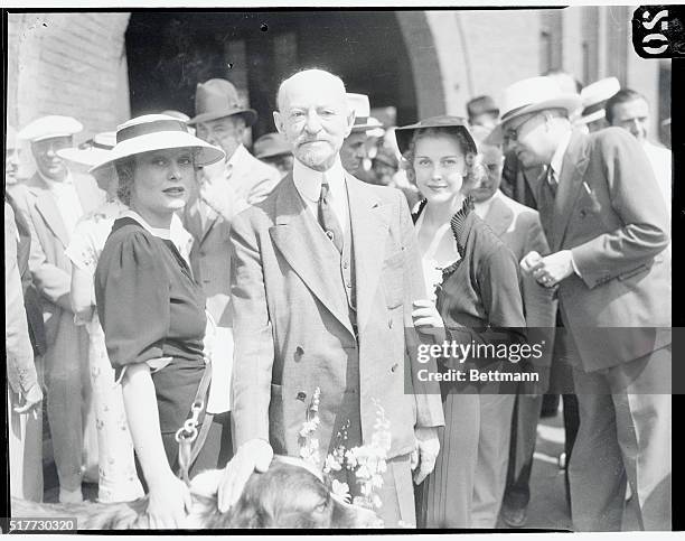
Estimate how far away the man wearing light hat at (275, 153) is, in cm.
374.0
